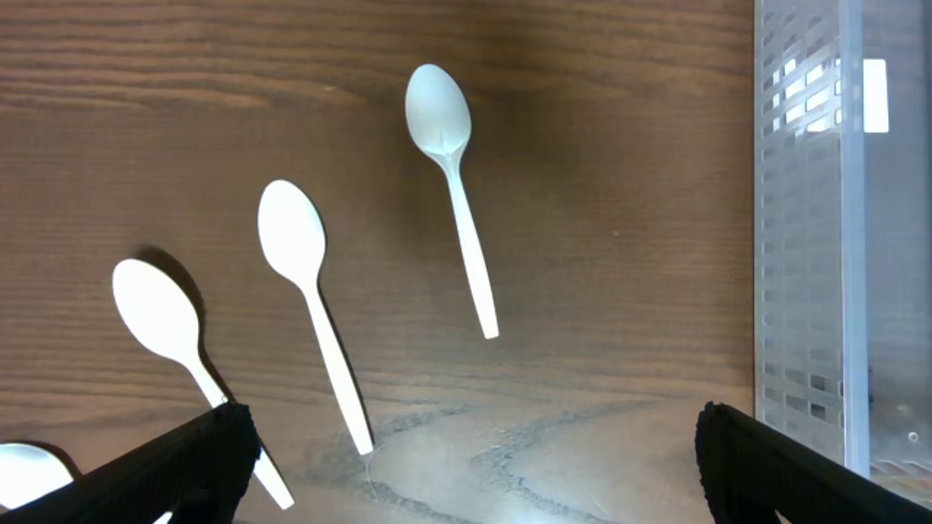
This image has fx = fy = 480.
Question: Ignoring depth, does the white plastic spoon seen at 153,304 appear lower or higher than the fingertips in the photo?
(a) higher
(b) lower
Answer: a

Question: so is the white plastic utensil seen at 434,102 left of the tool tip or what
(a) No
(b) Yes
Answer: b

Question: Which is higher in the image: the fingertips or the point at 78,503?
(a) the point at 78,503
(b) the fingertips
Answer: b

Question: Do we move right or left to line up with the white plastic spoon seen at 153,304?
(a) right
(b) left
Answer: b

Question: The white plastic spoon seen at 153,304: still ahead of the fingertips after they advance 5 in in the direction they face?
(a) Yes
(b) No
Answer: a

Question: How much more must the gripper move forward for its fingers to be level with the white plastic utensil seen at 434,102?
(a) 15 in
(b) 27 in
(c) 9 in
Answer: c

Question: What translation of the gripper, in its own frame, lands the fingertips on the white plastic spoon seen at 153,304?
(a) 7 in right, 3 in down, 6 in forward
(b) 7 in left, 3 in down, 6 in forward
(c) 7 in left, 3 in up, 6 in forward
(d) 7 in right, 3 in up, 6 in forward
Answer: b

